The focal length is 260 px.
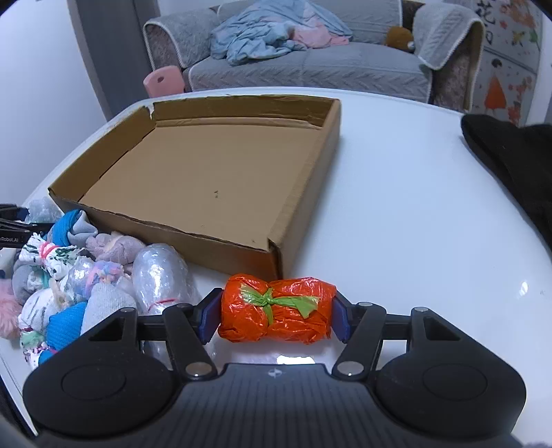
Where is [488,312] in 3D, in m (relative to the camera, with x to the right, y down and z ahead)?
(0.169, 0.063, 0.146)

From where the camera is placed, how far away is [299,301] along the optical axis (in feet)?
0.382

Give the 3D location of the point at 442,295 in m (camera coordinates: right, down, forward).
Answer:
(0.126, 0.047, 0.163)

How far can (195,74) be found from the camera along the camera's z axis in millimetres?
1161

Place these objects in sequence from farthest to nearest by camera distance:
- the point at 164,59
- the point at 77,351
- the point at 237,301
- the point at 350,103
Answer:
the point at 164,59 > the point at 350,103 > the point at 237,301 > the point at 77,351

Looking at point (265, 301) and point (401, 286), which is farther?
point (401, 286)

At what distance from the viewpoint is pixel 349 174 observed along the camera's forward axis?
0.858 ft

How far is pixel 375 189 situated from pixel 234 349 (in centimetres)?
19.7

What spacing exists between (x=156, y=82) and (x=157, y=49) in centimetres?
41.0

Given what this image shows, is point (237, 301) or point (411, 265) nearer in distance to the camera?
point (237, 301)

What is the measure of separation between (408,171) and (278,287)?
0.233 metres

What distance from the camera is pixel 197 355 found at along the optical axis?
0.203 feet

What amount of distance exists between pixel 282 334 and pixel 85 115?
1.747 m

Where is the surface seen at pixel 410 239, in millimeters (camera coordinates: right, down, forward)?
(115, 5, 201)

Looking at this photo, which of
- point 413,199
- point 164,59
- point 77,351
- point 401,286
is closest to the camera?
point 77,351

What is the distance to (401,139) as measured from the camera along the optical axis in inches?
12.61

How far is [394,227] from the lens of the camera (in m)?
0.211

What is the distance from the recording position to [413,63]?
0.942 meters

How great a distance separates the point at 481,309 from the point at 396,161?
0.200 metres

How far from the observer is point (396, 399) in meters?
0.042

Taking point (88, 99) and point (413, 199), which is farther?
point (88, 99)

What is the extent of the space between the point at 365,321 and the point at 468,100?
1445mm

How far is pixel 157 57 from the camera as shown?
1.100 metres
